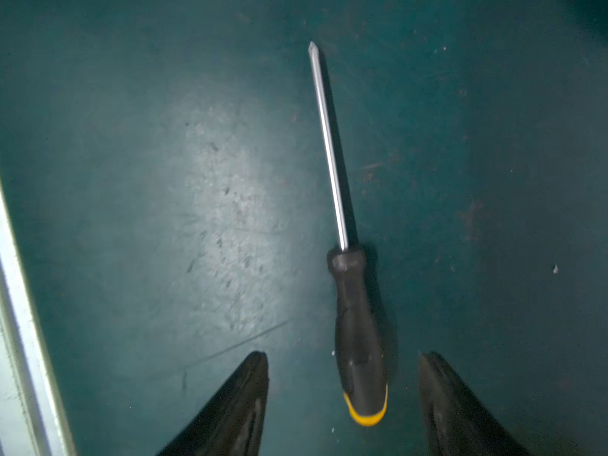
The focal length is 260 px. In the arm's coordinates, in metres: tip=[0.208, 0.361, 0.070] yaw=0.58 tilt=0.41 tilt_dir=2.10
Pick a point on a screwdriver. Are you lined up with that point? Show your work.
Screwdriver: at (360, 361)
Spot straight below the gripper: (339, 317)
Gap right in the image ≈ 0.011 m
Gap up in the image ≈ -0.020 m
Image right, in the arm's axes = (cos(yaw), sin(yaw)) = (cos(0.58), sin(0.58)) = (0.836, 0.548)
Image up, in the arm's axes = (-sin(yaw), cos(yaw)) = (-0.548, 0.836)
Move = gap right × image right + gap up × image up = 0.011 × (0.836, 0.548) + (-0.020) × (-0.548, 0.836) = (0.020, -0.011) m
Target = tip + move = (0.208, 0.361) + (0.020, -0.011) = (0.228, 0.350) m
Distance to move = √(0.020² + (-0.011)²) = 0.023 m
Lined up (within 0.02 m)? 0.023 ≥ 0.02, so no
